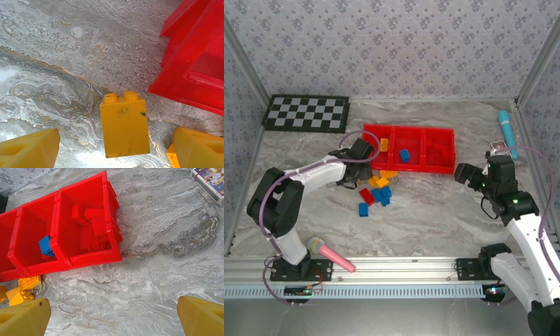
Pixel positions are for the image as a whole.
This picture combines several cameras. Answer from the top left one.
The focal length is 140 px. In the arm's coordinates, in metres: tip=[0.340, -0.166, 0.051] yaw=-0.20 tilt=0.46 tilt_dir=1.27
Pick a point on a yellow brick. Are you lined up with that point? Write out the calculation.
Yellow brick: pixel (124, 128)
Going straight down, the gripper lands at: (115, 134)
Gap right in the image ≈ 0.006 m
Gap up in the image ≈ 0.005 m
Image right, in the arm's axes = (cos(yaw), sin(yaw)) = (cos(-0.20), sin(-0.20)) = (0.980, -0.199)
Image up, in the arm's axes = (-sin(yaw), cos(yaw)) = (0.199, 0.980)
Move = gap right × image right + gap up × image up = 0.006 × (0.980, -0.199) + 0.005 × (0.199, 0.980) = (0.007, 0.004) m
Target = tip + move = (0.340, -0.166) + (0.007, 0.004) = (0.347, -0.162) m
Distance to move = √(0.007² + 0.004²) = 0.008 m
Lined up (within 0.02 m)? 0.008 < 0.02, so yes
